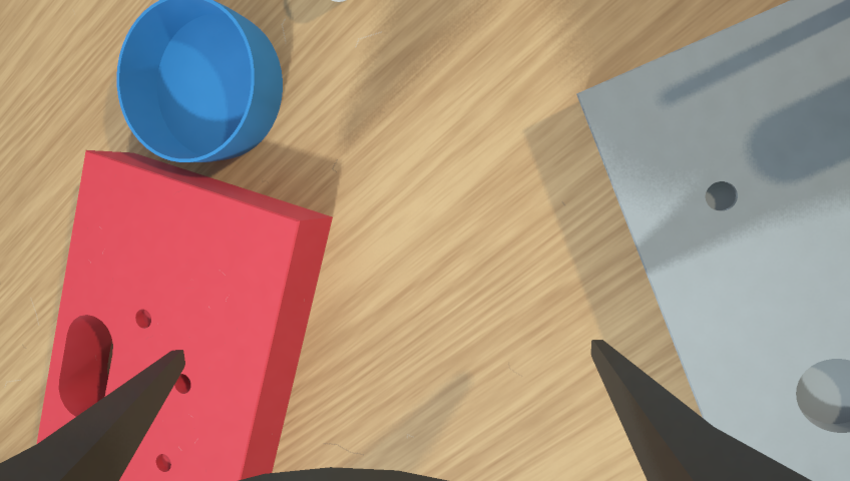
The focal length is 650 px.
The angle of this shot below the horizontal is 71°.
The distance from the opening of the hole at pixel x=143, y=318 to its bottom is 0.4 cm.
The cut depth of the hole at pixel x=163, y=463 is 0.3 cm.
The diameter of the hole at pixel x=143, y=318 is 0.7 cm.
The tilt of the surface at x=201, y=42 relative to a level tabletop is 0°.
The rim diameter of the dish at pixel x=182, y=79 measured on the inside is 5.6 cm.
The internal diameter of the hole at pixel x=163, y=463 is 0.7 cm.
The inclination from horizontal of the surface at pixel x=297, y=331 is 90°.
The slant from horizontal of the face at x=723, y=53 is 0°.
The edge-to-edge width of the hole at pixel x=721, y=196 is 0.8 cm.
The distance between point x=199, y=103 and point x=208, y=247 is 6.0 cm.
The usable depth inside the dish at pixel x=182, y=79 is 1.8 cm.
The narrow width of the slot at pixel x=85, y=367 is 2.3 cm.
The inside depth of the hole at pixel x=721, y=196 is 0.5 cm.
